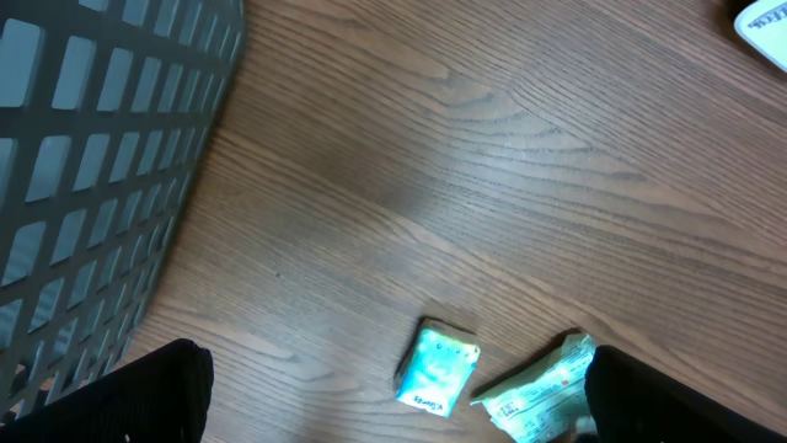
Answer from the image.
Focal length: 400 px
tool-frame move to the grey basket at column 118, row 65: Left by 11.1 centimetres, up by 5.9 centimetres, forward by 9.9 centimetres
